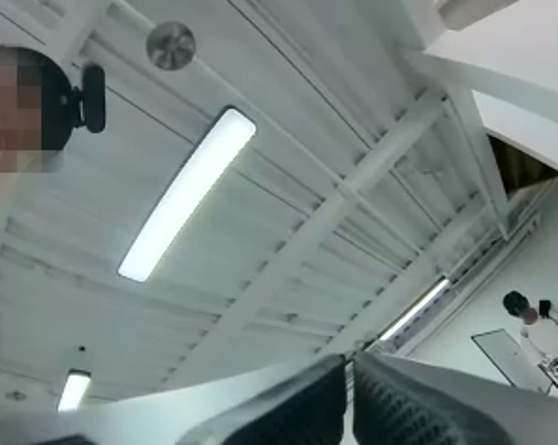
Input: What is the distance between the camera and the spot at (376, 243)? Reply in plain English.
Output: From the lens, the spot at (376, 243) is about 2.85 m away.
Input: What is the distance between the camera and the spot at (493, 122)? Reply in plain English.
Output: From the lens, the spot at (493, 122) is about 1.83 m away.
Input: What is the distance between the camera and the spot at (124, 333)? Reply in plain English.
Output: From the lens, the spot at (124, 333) is about 2.48 m away.
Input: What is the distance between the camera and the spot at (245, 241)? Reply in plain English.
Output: From the lens, the spot at (245, 241) is about 2.30 m away.
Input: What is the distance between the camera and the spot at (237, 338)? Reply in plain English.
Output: From the lens, the spot at (237, 338) is about 3.02 m away.
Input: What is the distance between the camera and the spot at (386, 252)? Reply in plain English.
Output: From the lens, the spot at (386, 252) is about 3.01 m away.
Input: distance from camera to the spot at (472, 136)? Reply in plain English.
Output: The spot at (472, 136) has a depth from the camera of 1.95 m.
